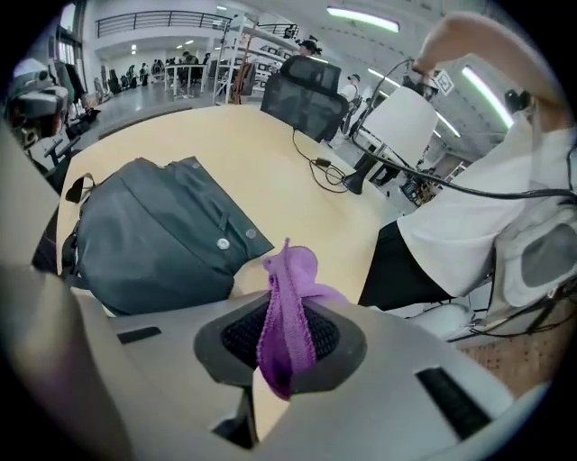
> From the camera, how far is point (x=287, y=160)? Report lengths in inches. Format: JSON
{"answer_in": 17}
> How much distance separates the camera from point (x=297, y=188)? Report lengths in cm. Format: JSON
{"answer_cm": 37}
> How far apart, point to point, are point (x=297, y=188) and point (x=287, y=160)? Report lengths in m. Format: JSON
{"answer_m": 0.14}
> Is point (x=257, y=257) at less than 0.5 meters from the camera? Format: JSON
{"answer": true}
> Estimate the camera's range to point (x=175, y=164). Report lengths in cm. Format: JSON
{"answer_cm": 25}
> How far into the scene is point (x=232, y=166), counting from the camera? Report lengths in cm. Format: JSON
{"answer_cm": 34}
